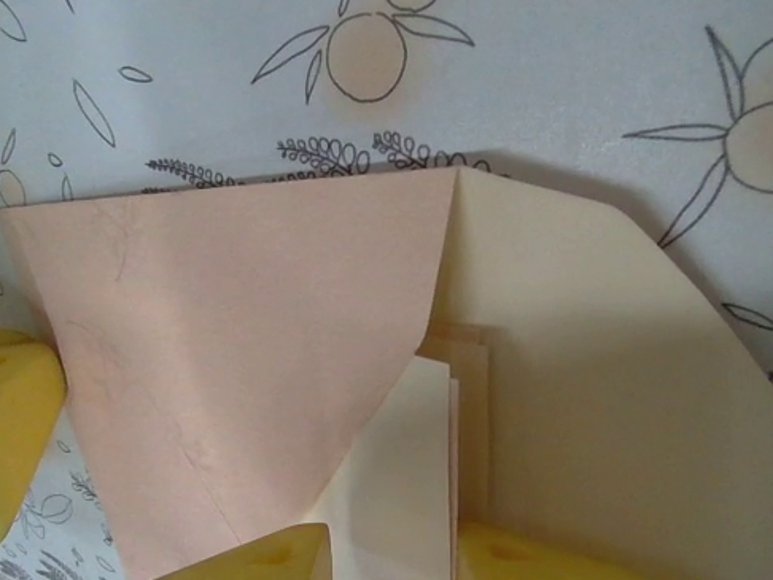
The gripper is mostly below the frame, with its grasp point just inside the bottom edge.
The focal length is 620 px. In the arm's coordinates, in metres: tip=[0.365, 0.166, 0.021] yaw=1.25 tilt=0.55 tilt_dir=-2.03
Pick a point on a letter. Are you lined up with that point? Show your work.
Letter: pixel (401, 475)
Where the gripper would land: (405, 533)
Error right in the picture ≈ 0.000 m
Error up in the picture ≈ 0.010 m
Picture right, in the arm's axes = (cos(yaw), sin(yaw)) = (cos(1.25), sin(1.25)) = (0.315, 0.949)
Picture up, in the arm's axes = (-sin(yaw), cos(yaw)) = (-0.949, 0.315)
Move = error right * picture right + error up * picture up = 0.000 * (0.315, 0.949) + 0.010 * (-0.949, 0.315) = (-0.009, 0.003) m
New position = tip + move = (0.365, 0.166) + (-0.009, 0.003) = (0.356, 0.169) m
Distance to move = sqrt((-0.009)^2 + 0.003^2) = 0.009 m
Lined up (within 0.02 m)? 0.009 < 0.02, so yes
